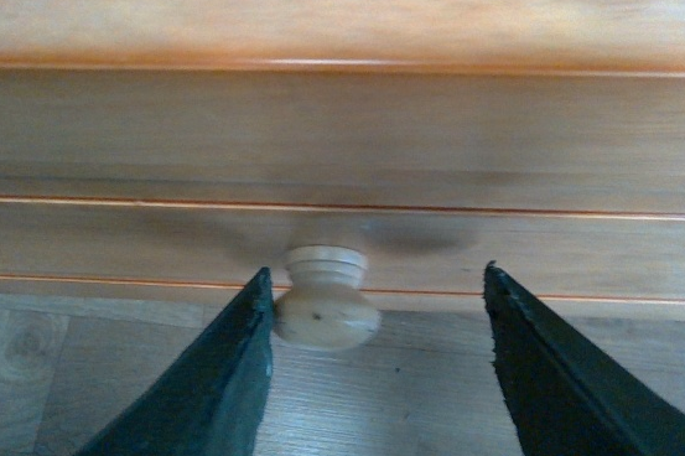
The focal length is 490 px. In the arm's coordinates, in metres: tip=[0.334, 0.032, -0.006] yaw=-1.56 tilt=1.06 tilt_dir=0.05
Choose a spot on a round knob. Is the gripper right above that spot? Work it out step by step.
Round knob: at (326, 296)
Spot straight below the gripper: (371, 281)
Gap right in the picture ≈ -0.009 m
Gap up in the picture ≈ -0.004 m
Picture right, in the arm's axes = (cos(yaw), sin(yaw)) = (cos(-1.56), sin(-1.56)) = (0.011, -1.000)
Picture up, in the arm's axes = (-sin(yaw), cos(yaw)) = (1.000, 0.011)
Move = gap right · picture right + gap up · picture up = -0.009 · (0.011, -1.000) + (-0.004) · (1.000, 0.011) = (-0.004, 0.009) m
New position = tip + move = (0.334, 0.032) + (-0.004, 0.009) = (0.330, 0.041) m
Distance to move = √((-0.004)² + 0.009²) = 0.010 m
Lined up (within 0.02 m)? 0.010 < 0.02, so yes
